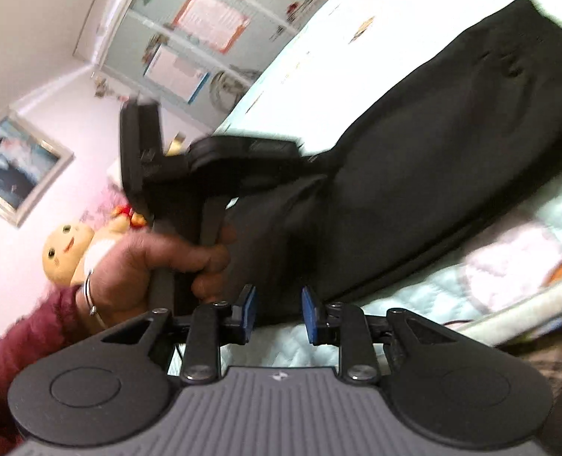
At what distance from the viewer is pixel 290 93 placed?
23.19 inches

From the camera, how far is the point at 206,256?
20.1 cm

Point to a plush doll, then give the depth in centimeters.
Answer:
(67, 251), 103.3 centimeters

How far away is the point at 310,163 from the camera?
0.23 meters

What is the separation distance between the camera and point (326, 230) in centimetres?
21.4

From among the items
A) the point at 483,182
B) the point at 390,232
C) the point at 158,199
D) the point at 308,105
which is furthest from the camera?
the point at 308,105

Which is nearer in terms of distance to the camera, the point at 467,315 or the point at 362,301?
the point at 467,315

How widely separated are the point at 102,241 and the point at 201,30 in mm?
2054

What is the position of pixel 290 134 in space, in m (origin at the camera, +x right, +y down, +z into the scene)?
(0.015, -0.148, 0.425)

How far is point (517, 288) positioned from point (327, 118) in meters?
0.30

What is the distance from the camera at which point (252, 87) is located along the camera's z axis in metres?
1.47

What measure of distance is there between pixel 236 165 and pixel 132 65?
9.820ft

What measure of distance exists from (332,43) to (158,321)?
0.67 meters

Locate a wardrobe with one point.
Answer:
(191, 38)

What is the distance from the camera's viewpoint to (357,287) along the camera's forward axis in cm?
16.2

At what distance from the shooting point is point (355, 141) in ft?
0.77

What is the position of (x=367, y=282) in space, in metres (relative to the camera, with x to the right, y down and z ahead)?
(0.051, 0.032, 0.156)

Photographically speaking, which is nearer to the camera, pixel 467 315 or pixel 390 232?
pixel 467 315

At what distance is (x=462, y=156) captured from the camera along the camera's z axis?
12.8cm
